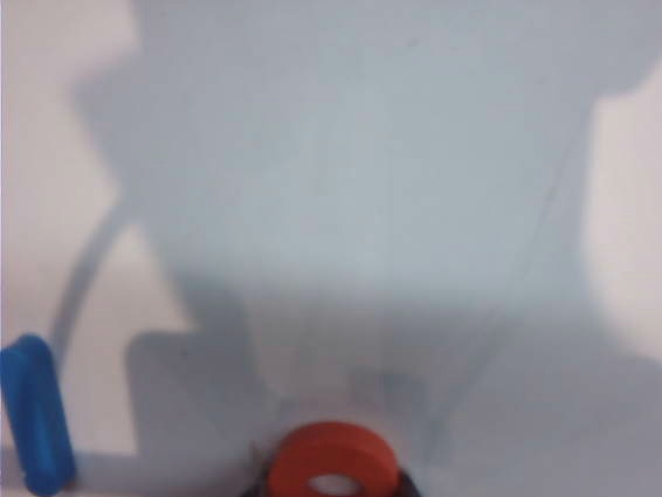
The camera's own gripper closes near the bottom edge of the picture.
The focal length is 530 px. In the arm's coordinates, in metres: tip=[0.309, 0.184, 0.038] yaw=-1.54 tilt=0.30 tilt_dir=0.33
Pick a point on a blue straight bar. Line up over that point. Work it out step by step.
Blue straight bar: at (36, 413)
Spot straight below the gripper: (331, 485)
Error right in the image ≈ -0.053 m
Error up in the image ≈ 0.012 m
Image right, in the arm's axes = (cos(yaw), sin(yaw)) = (cos(-1.54), sin(-1.54)) = (0.031, -1.000)
Image up, in the arm's axes = (-sin(yaw), cos(yaw)) = (1.000, 0.031)
Move = error right × image right + error up × image up = -0.053 × (0.031, -1.000) + 0.012 × (1.000, 0.031) = (0.010, 0.053) m
New position = tip + move = (0.309, 0.184) + (0.010, 0.053) = (0.319, 0.237) m
Distance to move = √(0.010² + 0.053²) = 0.054 m
Lined up before the move (within 0.02 m)? 0.054 ≥ 0.02, so no
